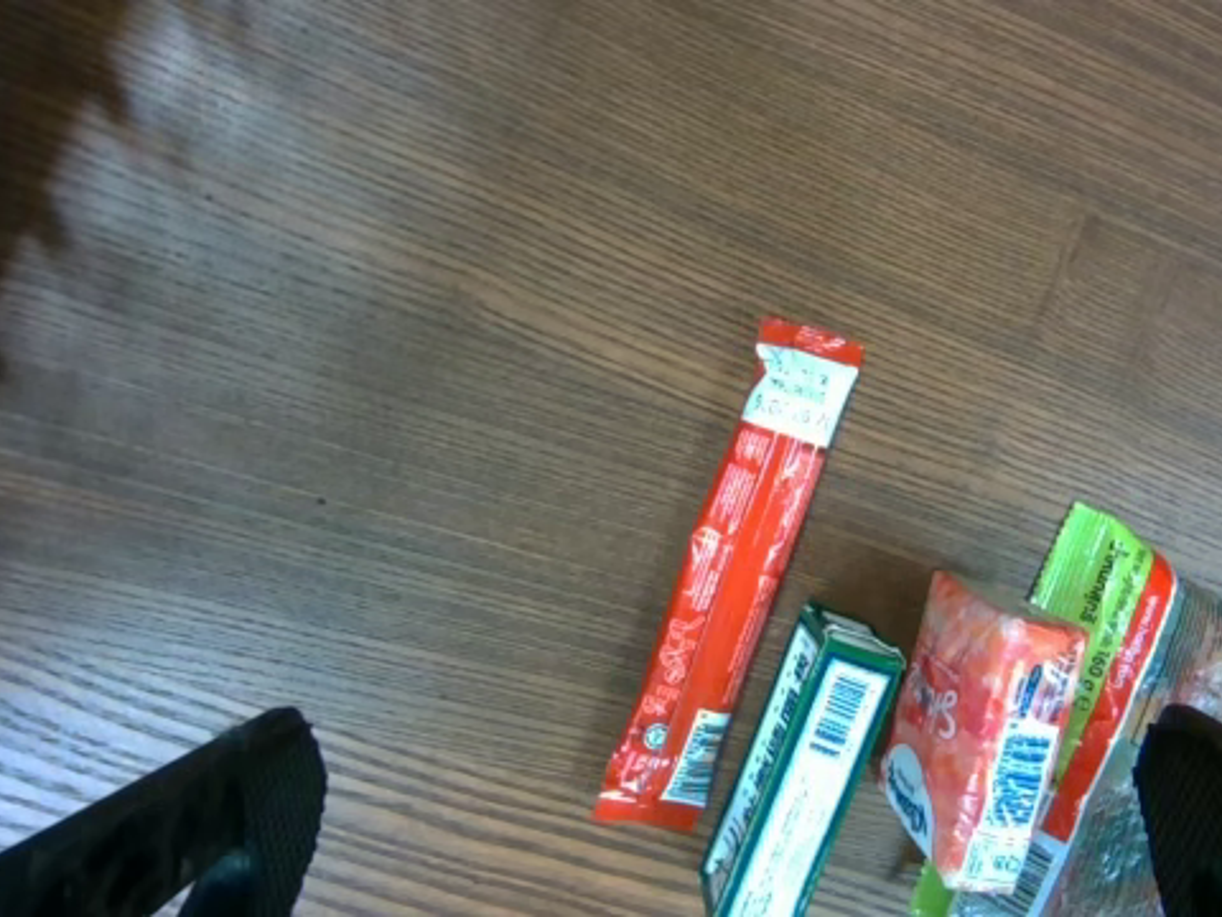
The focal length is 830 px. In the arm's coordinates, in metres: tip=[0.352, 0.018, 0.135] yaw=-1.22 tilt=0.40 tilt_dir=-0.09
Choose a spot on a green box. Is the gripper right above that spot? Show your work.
Green box: pixel (831, 696)
Where the gripper would land: (641, 527)
Gap right in the picture ≈ 0.048 m
Gap up in the picture ≈ -0.042 m
Picture right, in the arm's axes = (cos(yaw), sin(yaw)) = (cos(-1.22), sin(-1.22)) = (0.344, -0.939)
Picture up, in the arm's axes = (-sin(yaw), cos(yaw)) = (0.939, 0.344)
Move = gap right × picture right + gap up × picture up = 0.048 × (0.344, -0.939) + (-0.042) × (0.939, 0.344) = (-0.023, -0.060) m
New position = tip + move = (0.352, 0.018) + (-0.023, -0.060) = (0.329, -0.042) m
Length of the move = √((-0.023)² + (-0.060)²) = 0.064 m
Lined up (within 0.02 m)? 0.064 ≥ 0.02, so no
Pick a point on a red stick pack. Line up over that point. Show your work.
Red stick pack: pixel (742, 543)
Where the gripper would land: (641, 527)
Gap right in the picture ≈ 0.028 m
Gap up in the picture ≈ -0.004 m
Picture right, in the arm's axes = (cos(yaw), sin(yaw)) = (cos(-1.22), sin(-1.22)) = (0.344, -0.939)
Picture up, in the arm's axes = (-sin(yaw), cos(yaw)) = (0.939, 0.344)
Move = gap right × picture right + gap up × picture up = 0.028 × (0.344, -0.939) + (-0.004) × (0.939, 0.344) = (0.006, -0.028) m
New position = tip + move = (0.352, 0.018) + (0.006, -0.028) = (0.358, -0.010) m
Length of the move = √(0.006² + (-0.028)²) = 0.029 m
Lined up already (within 0.02 m)? 0.029 ≥ 0.02, so no
